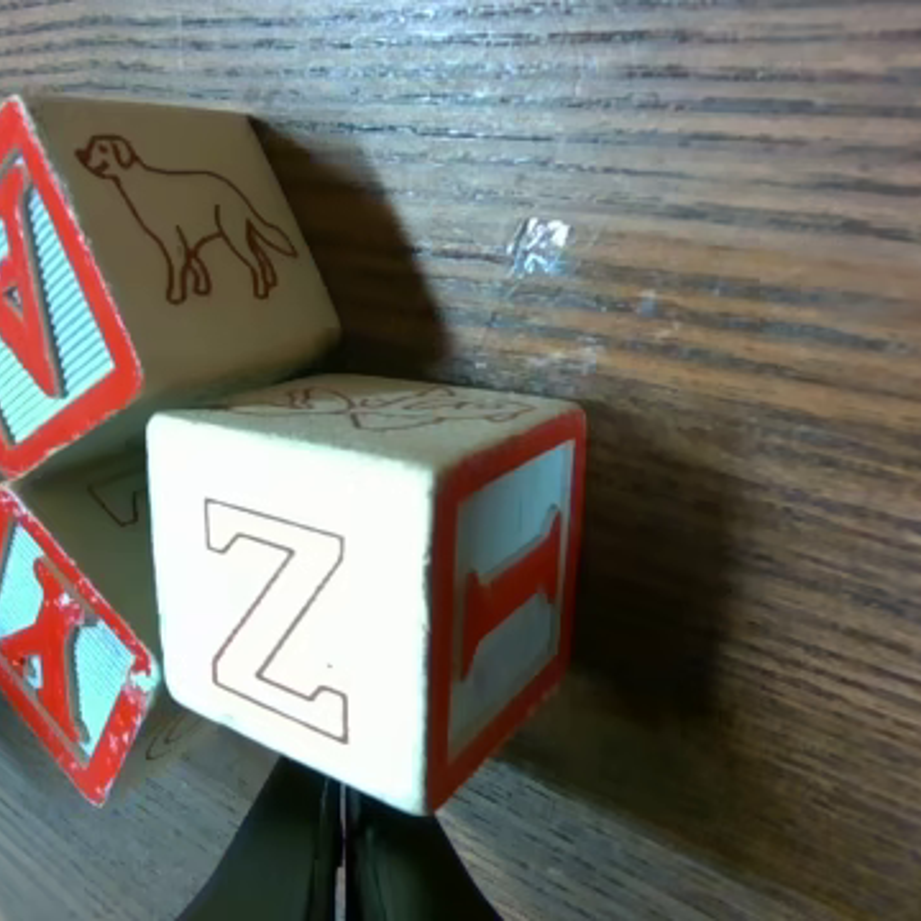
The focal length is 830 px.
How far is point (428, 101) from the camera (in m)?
0.082
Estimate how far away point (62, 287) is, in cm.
7.6
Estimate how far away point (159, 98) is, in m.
0.103
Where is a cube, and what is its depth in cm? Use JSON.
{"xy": [369, 500], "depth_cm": 6.1}
